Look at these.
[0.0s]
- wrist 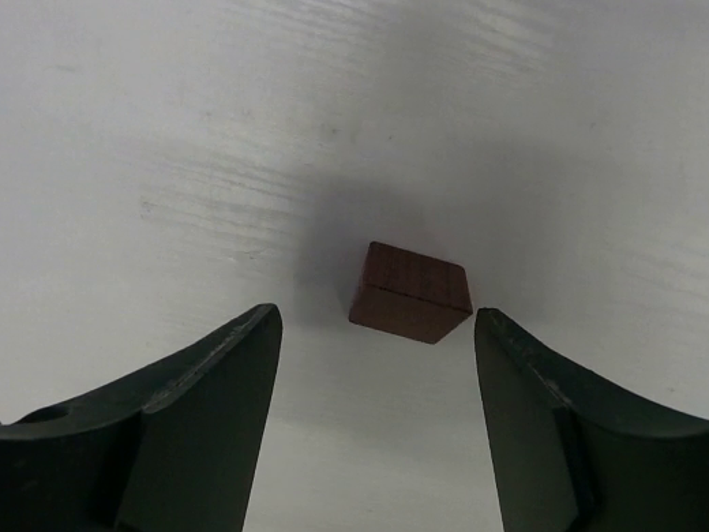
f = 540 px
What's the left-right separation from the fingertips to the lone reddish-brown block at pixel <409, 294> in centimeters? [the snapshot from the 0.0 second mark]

right 0.9

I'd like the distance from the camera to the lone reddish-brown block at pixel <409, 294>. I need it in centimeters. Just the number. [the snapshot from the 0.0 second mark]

14.7

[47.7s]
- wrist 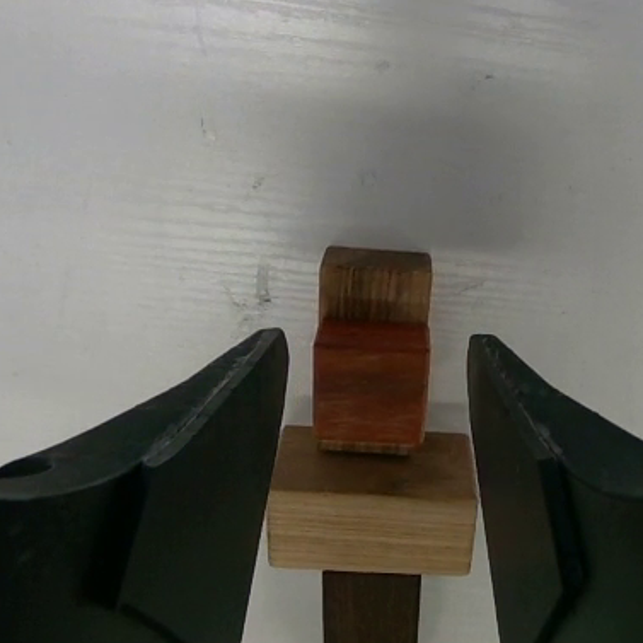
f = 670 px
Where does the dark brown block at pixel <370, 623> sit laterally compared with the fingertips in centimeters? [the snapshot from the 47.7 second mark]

left 0.3

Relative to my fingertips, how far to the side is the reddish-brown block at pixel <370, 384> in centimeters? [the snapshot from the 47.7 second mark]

left 0.2

